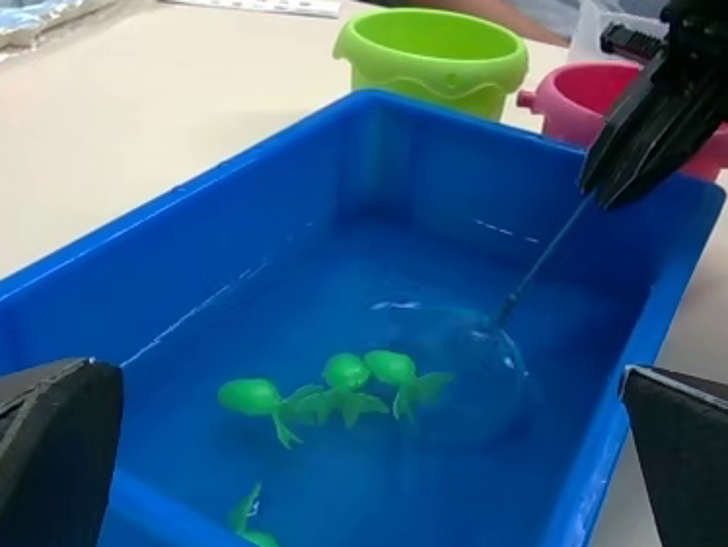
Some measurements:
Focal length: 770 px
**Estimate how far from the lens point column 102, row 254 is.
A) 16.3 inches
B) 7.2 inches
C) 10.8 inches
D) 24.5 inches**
C

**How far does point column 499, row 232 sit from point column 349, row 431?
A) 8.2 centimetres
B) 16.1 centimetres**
B

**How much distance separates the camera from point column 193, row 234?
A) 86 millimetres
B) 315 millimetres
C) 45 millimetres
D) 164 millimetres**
B

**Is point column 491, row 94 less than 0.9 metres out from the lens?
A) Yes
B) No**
A

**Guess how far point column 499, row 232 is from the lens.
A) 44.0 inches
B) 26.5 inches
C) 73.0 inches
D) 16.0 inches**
D

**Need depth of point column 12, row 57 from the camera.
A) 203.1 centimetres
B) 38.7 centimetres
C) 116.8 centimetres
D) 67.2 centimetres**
D

